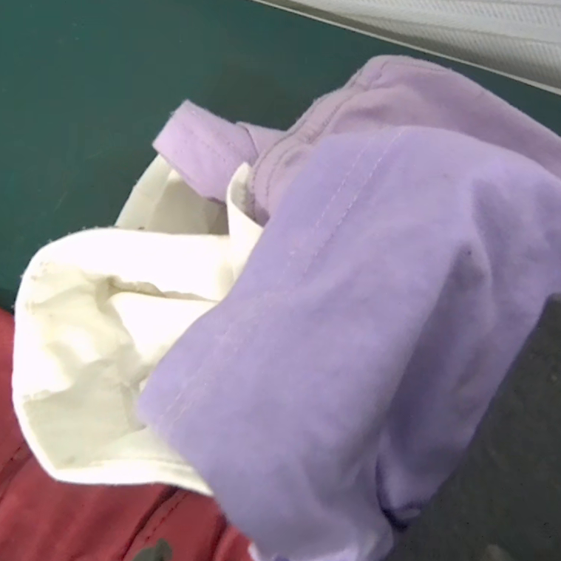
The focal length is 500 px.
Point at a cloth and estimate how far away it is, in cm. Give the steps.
Location: (320, 393)
Edges: (246, 534), (547, 170)
Size in pixels = sqrt((547 - 246)**2 + (534 - 170)**2) = 472 px
Real size ~ 12.1 cm
Distance = focal length * real size / size in pixels = 500 * 12.1 / 472 = 12.8 cm
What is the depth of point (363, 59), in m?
0.25
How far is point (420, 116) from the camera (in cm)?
20.9
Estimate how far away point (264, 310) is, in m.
0.13
